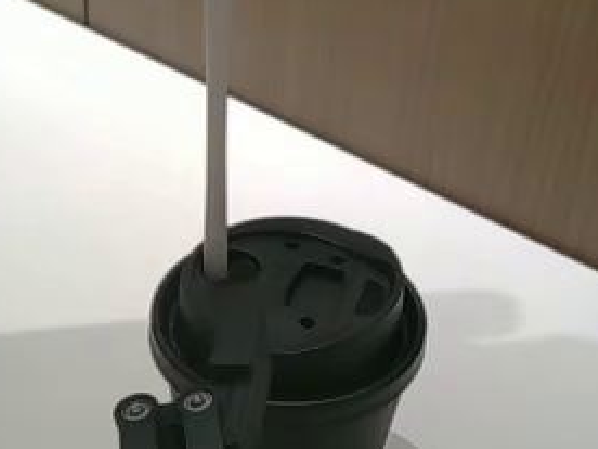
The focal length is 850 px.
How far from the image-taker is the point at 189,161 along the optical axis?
1.817 feet

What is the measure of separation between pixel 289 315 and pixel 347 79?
0.31 meters

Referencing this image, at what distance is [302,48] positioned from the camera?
56.9 centimetres

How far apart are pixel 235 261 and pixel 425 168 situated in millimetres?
275

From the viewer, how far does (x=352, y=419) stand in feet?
0.85

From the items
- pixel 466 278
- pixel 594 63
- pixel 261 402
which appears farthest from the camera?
pixel 466 278

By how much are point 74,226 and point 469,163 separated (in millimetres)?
232

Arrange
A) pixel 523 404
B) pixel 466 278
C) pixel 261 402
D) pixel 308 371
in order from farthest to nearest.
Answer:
pixel 466 278 > pixel 523 404 > pixel 308 371 > pixel 261 402

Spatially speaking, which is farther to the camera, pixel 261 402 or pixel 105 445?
pixel 105 445

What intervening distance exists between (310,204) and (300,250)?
9.00 inches

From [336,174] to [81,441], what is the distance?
9.91 inches

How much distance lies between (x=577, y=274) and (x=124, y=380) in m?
0.25

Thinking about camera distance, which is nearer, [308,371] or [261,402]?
[261,402]

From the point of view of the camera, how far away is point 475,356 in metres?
0.41

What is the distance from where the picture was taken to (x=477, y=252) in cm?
49.0

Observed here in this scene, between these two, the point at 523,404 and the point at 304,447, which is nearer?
the point at 304,447

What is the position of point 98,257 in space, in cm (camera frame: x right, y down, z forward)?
(-10.4, 1.6, 46.6)

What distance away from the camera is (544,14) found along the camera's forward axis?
17.35 inches

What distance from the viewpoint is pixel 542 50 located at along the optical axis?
0.45m

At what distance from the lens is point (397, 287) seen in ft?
0.90

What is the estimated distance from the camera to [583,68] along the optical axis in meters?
0.44

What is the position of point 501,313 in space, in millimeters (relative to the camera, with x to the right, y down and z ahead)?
(107, 47, 445)

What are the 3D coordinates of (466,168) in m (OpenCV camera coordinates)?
(0.104, -0.035, 0.518)
